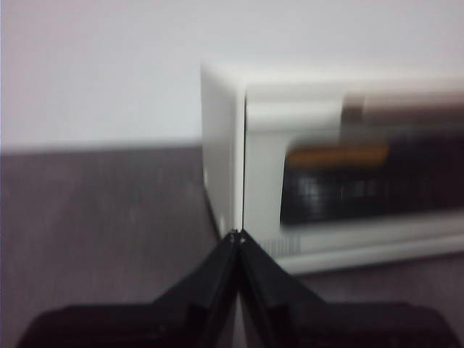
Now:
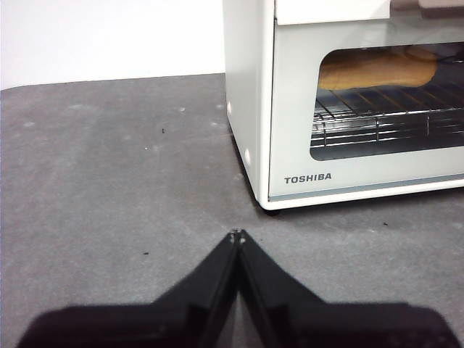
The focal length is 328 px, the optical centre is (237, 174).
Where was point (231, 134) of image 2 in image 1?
[207, 199]
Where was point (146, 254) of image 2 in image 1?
hidden
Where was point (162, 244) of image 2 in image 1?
hidden
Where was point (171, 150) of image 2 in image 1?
[148, 215]
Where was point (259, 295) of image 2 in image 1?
on the gripper
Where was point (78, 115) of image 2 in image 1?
[56, 180]
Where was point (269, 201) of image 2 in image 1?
hidden
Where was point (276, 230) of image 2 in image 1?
hidden
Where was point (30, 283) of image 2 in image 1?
out of view
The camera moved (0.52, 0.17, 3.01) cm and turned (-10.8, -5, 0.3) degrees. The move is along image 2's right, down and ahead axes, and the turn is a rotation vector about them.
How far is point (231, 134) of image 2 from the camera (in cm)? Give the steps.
In image 1: (207, 199)
Lens distortion: small
Corrected for the turn = (207, 199) rotated by (10.8, 5, -0.3) degrees = (236, 137)
Parallax in x = 236 - 231 = 5 px, too small to triangulate
Depth ≈ 45.6 cm
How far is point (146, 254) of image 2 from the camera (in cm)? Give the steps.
In image 1: hidden, so can't triangulate
Depth ≈ 27.6 cm
